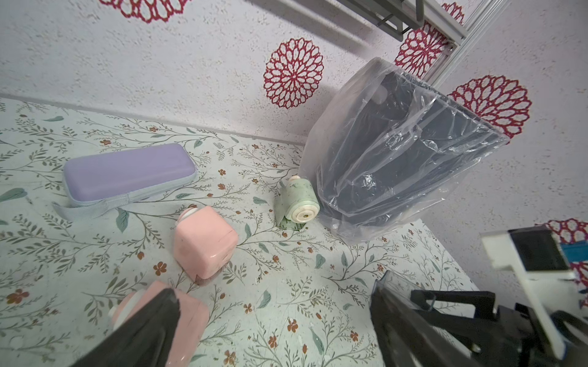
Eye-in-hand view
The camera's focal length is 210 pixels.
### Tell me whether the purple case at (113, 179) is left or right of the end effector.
left

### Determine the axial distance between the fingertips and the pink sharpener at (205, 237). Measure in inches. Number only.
4.9

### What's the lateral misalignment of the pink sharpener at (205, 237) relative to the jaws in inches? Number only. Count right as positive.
-3.4

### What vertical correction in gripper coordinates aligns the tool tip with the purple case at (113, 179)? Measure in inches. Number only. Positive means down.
1.4

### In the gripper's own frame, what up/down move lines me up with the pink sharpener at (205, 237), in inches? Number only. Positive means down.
3.0

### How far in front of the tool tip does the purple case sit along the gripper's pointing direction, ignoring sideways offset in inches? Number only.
7.5

